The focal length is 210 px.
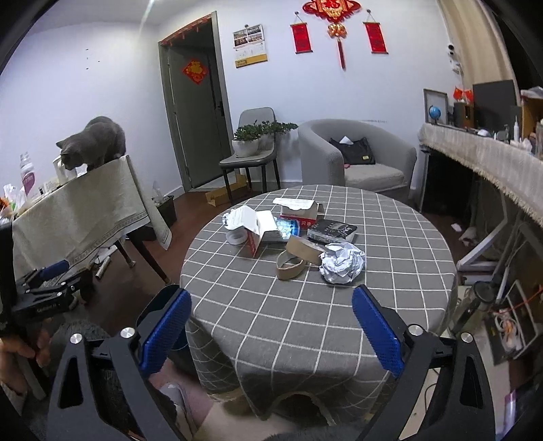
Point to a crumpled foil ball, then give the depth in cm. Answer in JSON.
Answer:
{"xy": [343, 263], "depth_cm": 24.3}

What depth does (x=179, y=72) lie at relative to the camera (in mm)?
1868

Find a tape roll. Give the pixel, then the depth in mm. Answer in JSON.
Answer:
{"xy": [237, 236], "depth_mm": 380}

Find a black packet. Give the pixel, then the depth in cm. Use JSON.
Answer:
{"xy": [333, 231], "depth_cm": 33.2}

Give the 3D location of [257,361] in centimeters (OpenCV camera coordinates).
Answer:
(-1.4, 13.6, 18.2)

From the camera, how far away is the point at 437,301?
19.1 centimetres

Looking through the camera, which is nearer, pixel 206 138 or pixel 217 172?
pixel 206 138

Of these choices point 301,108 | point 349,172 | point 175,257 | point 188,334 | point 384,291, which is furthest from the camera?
point 301,108

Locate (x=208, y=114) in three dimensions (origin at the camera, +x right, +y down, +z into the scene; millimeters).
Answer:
(-849, -1563, 2455)

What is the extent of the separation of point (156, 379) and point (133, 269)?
2.885ft

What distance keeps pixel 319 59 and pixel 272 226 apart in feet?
5.639

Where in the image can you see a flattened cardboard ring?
(290,268)

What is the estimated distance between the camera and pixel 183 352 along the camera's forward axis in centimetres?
42.9

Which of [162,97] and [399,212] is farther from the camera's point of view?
[162,97]

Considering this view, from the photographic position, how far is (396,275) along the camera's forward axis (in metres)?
0.247

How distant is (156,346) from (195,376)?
2.464ft

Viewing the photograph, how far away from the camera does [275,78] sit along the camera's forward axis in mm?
1469

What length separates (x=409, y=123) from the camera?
1.269 metres

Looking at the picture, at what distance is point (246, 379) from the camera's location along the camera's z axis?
18.6 cm

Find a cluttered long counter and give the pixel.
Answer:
[492,163]

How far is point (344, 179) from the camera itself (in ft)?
3.409

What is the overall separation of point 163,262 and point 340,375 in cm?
134.1

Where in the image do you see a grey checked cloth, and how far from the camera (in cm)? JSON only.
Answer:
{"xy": [305, 322], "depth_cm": 21.4}
